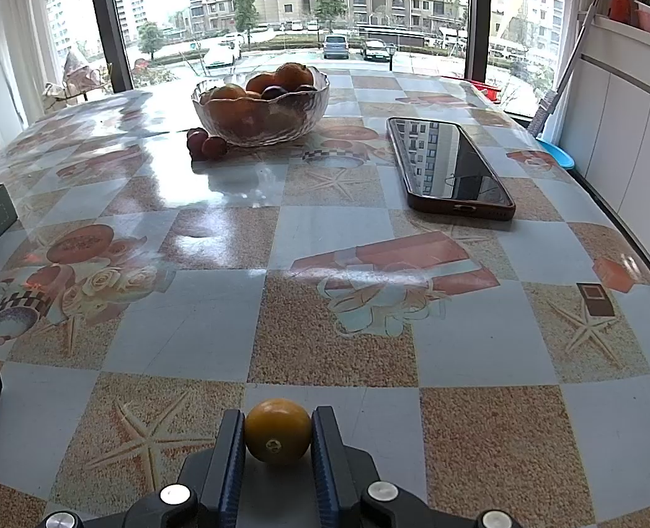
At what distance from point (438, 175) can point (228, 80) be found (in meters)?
0.234

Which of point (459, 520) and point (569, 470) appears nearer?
point (459, 520)

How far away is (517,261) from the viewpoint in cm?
19.9

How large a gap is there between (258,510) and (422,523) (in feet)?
0.201

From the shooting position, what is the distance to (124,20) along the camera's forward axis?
1485 millimetres

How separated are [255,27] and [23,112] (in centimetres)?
190.8

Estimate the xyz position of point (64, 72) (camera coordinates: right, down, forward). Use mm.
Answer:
(-1089, -916, 1252)

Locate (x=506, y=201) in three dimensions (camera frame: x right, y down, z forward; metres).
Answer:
(0.121, -0.045, 0.232)

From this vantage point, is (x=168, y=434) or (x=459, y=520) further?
(x=168, y=434)

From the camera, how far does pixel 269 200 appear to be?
9.55 inches

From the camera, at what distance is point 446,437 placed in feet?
0.395

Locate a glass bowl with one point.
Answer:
[262, 107]

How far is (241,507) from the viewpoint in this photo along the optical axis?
9.9 centimetres

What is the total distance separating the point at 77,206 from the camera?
0.255 metres

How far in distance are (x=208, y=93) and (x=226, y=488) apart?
1.027 feet

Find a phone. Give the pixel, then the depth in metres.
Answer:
[456,166], 0.269 metres

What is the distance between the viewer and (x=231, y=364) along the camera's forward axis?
14.4 cm

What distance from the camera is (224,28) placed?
256.9 cm

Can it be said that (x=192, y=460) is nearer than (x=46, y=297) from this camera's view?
Yes
